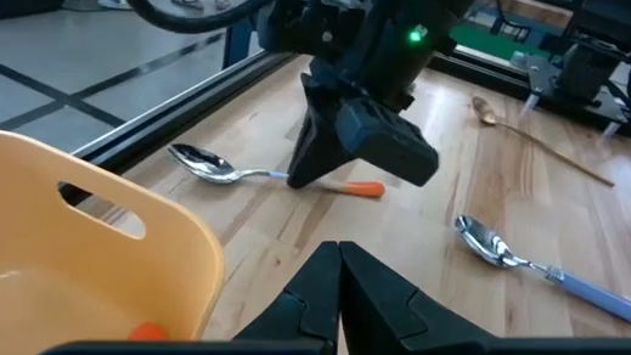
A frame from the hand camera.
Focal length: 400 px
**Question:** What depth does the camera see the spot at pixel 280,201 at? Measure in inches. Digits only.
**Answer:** 11.6

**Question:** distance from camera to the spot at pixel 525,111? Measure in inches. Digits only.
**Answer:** 21.6

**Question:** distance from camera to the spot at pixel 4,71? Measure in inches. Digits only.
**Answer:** 78.2

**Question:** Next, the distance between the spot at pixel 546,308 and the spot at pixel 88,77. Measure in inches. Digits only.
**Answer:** 94.4

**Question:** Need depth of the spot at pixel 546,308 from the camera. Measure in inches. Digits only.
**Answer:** 10.5

